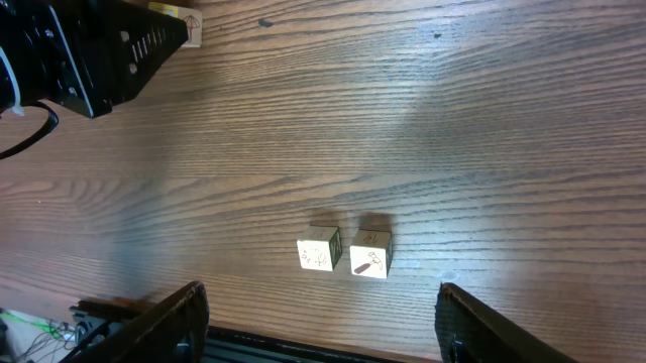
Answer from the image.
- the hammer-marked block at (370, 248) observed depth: 268 millimeters
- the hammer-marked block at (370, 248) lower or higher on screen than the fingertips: Higher
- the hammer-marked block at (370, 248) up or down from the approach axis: Down
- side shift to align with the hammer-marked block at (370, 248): Right by 41 millimeters
